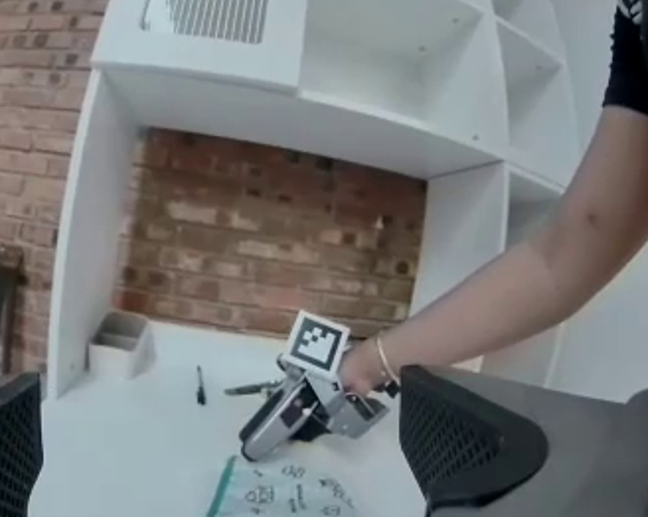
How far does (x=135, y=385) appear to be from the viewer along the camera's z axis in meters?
0.43

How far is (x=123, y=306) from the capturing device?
1.932 ft

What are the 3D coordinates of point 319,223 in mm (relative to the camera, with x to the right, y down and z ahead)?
(-10, -84, 746)

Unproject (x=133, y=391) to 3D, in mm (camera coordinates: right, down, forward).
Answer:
(-301, 237, 414)

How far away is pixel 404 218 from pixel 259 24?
609 mm

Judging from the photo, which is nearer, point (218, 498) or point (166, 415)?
point (218, 498)

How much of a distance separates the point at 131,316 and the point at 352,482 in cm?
49.6

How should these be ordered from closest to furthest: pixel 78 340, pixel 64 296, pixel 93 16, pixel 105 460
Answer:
1. pixel 105 460
2. pixel 64 296
3. pixel 78 340
4. pixel 93 16

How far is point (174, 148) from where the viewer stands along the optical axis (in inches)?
23.49

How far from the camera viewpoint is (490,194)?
568 mm

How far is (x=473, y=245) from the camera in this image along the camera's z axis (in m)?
0.60

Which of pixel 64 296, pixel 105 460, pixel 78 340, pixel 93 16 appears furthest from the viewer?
pixel 93 16

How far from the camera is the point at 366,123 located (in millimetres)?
465

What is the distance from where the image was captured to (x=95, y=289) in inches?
16.60

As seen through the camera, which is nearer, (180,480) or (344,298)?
(180,480)

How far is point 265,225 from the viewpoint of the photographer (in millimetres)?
697

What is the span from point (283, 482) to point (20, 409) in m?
0.31

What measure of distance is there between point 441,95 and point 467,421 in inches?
30.00

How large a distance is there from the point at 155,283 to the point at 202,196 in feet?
0.77

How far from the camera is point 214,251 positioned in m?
0.66

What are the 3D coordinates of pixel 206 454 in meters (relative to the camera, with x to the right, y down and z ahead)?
(-0.137, 0.267, 0.343)

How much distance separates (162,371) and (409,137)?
626 millimetres

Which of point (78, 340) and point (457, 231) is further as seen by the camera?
point (457, 231)
